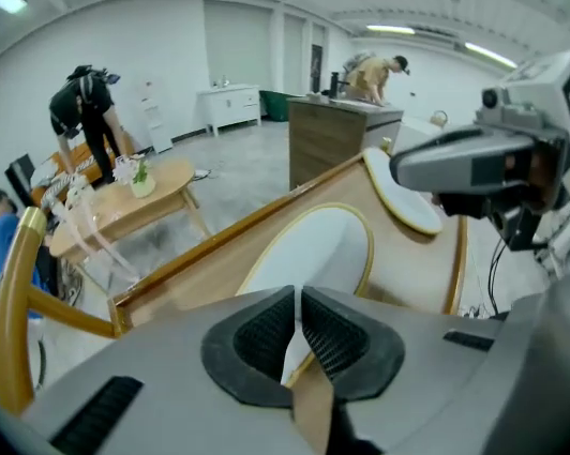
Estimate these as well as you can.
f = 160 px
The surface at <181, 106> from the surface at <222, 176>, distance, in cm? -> 190.9 cm
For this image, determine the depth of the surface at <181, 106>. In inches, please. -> 80.4 in
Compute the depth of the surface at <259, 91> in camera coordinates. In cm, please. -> 255.1 cm
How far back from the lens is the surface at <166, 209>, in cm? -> 70.8 cm
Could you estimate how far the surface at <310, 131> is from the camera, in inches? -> 30.4 in
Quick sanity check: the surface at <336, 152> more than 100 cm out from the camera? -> No
